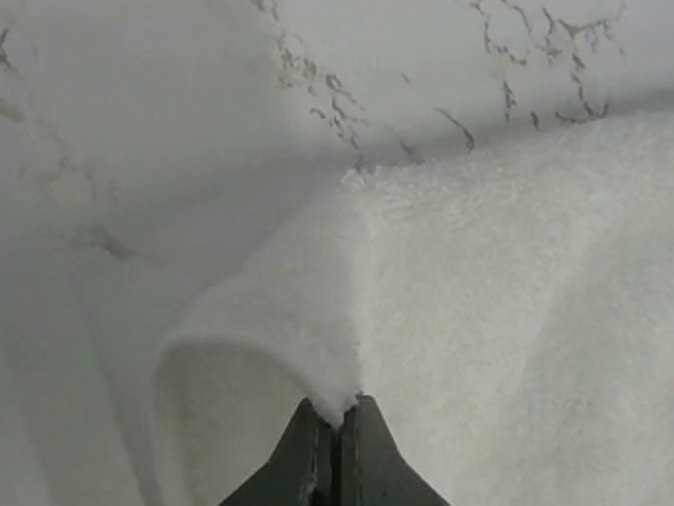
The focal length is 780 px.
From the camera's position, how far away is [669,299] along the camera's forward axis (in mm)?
216

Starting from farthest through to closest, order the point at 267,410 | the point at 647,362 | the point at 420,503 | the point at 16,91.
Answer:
the point at 647,362 > the point at 267,410 > the point at 16,91 > the point at 420,503

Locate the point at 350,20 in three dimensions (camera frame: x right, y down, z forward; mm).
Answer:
(3, -52, 180)

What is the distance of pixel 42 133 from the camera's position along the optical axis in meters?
0.153

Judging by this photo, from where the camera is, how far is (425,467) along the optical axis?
0.187 metres

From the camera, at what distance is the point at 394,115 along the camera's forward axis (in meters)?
0.187

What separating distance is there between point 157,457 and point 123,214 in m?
0.054

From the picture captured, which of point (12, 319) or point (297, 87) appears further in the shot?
point (297, 87)

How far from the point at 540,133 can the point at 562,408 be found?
7.3 cm

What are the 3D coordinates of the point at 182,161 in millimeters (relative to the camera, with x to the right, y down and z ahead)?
(-32, -19, 166)

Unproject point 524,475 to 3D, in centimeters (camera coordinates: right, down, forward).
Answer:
(5.0, 5.9, 20.2)

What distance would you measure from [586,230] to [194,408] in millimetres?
108

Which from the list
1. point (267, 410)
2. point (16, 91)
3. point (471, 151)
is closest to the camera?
point (16, 91)

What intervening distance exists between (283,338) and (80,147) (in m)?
0.056

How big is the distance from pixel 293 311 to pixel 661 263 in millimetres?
113

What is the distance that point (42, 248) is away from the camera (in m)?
0.155

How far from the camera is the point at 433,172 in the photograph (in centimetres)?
18.4

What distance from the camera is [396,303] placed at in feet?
0.587

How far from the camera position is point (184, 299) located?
0.169 metres

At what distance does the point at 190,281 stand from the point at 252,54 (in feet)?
0.166

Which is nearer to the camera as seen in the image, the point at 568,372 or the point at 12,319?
the point at 12,319

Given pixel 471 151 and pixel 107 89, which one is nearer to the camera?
pixel 107 89

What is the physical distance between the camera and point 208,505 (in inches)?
6.77
